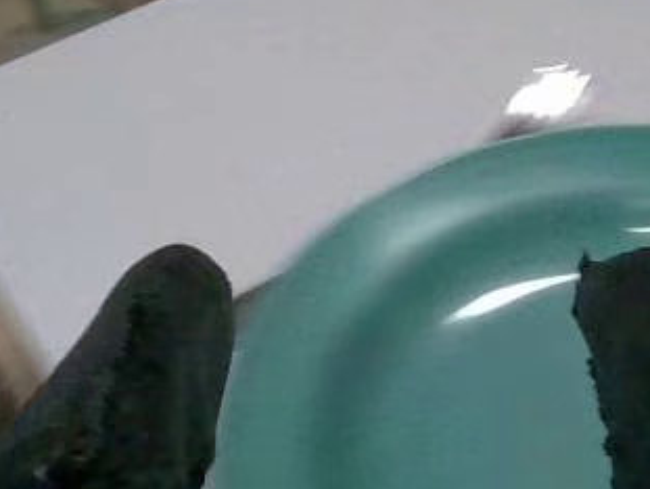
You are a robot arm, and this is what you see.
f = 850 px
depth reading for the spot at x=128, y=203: 14.4 in
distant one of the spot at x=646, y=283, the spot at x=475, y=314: the spot at x=475, y=314
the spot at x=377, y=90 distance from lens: 15.7 in
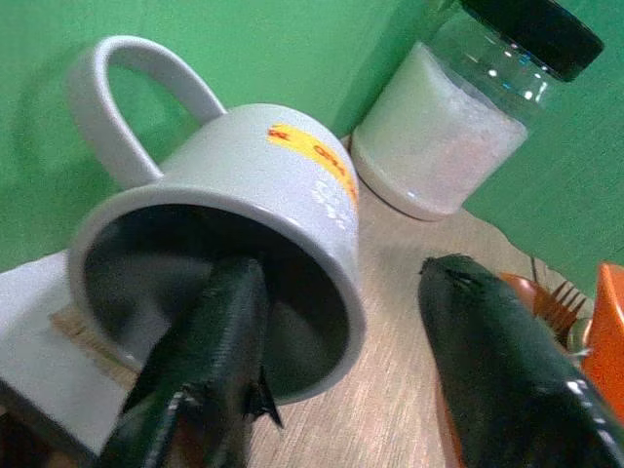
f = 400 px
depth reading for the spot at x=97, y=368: 5.2 in
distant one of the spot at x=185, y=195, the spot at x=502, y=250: the spot at x=502, y=250
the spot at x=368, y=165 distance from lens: 12.7 in
